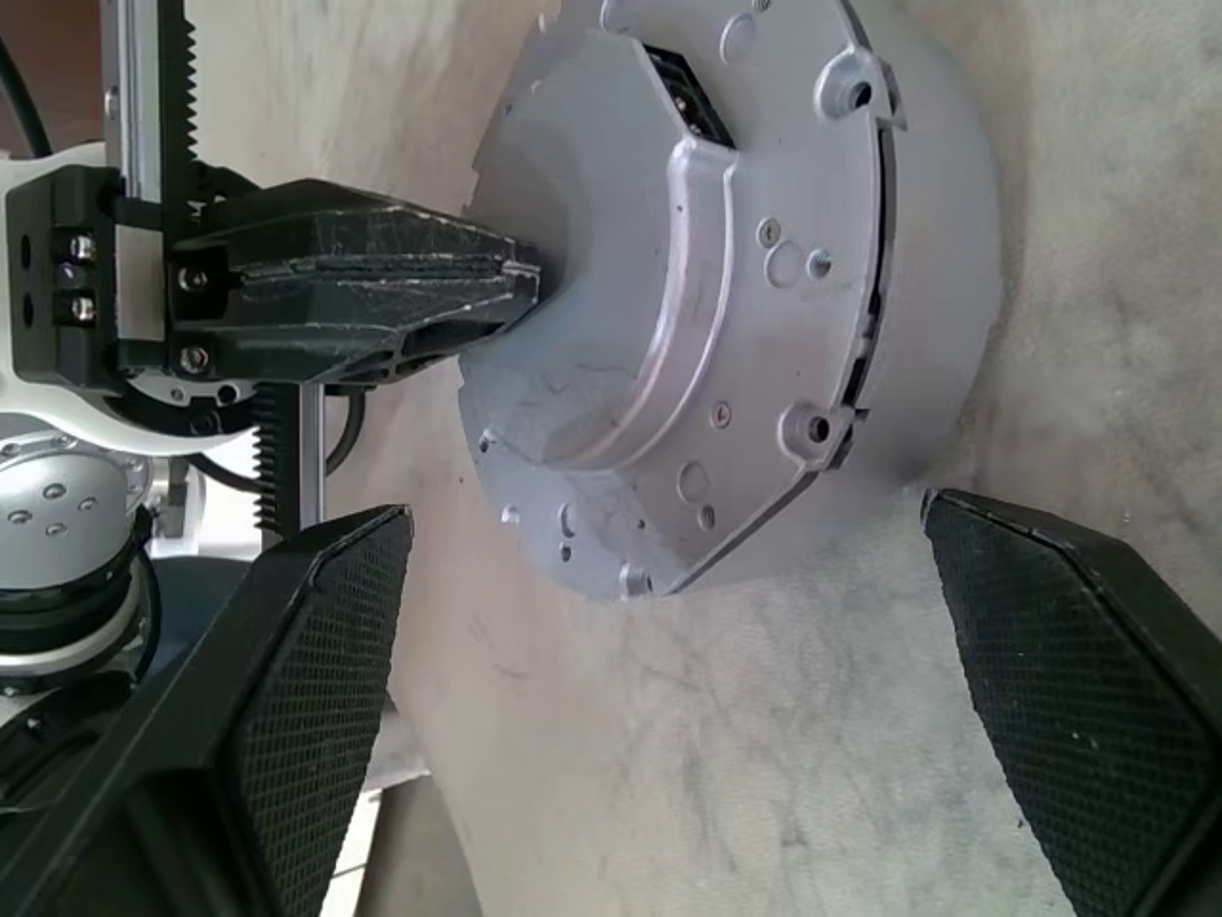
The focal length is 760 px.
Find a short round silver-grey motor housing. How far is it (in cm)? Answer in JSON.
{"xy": [753, 186], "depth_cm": 9.4}
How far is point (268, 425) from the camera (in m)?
0.157
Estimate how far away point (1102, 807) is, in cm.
6.7
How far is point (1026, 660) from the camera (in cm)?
7.7
